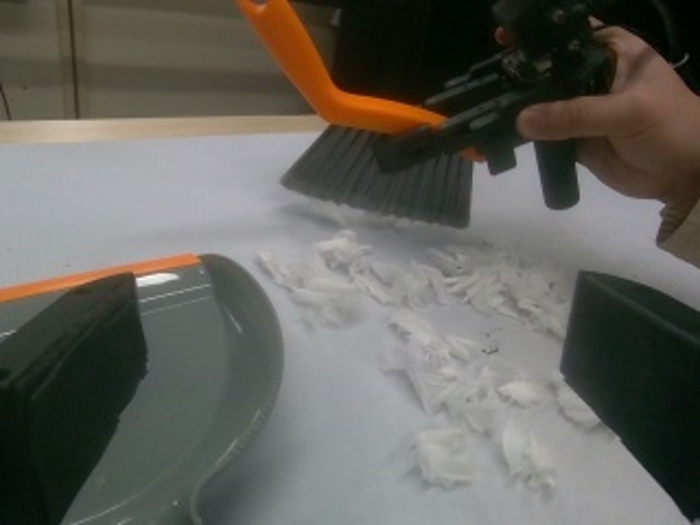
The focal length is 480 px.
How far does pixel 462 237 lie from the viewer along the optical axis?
383 millimetres

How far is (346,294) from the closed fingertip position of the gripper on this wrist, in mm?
172

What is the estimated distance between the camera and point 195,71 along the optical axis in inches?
57.47

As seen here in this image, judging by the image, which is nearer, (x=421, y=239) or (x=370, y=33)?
(x=421, y=239)

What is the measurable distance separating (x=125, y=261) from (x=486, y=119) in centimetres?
22.3

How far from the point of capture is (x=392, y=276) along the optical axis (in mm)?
312

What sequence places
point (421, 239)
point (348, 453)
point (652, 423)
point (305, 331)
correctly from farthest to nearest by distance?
point (421, 239)
point (305, 331)
point (348, 453)
point (652, 423)

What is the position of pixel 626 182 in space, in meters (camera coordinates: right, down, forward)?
(0.171, -0.050, 0.310)

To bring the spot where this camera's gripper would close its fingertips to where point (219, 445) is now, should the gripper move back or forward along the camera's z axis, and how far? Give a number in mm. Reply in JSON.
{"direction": "forward", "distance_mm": 67}

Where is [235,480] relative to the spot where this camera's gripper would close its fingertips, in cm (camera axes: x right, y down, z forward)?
(-4.2, 7.3, 5.9)

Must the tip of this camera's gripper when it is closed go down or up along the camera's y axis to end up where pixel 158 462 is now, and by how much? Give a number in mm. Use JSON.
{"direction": "down", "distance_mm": 66}

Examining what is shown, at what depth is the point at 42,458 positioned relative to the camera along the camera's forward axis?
0.06 metres

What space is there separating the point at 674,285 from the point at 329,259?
0.30 m

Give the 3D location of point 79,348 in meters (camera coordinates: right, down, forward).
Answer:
(-0.040, 0.013, 0.066)

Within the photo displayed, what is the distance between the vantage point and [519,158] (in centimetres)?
59.7

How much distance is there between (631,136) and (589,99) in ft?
0.10

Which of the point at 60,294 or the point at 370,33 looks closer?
the point at 60,294

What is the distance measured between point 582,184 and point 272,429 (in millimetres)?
511

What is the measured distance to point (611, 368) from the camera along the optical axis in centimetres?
8.6

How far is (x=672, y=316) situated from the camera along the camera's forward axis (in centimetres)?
7.8

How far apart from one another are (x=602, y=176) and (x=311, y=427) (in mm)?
246

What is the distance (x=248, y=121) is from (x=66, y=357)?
0.52 meters

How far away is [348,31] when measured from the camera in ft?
5.00

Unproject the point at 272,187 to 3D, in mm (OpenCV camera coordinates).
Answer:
(-62, -60, 375)

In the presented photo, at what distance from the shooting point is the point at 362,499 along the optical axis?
7.14 inches

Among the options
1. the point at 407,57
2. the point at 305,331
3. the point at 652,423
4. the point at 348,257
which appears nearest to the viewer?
the point at 652,423

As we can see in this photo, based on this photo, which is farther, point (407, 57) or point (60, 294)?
point (407, 57)
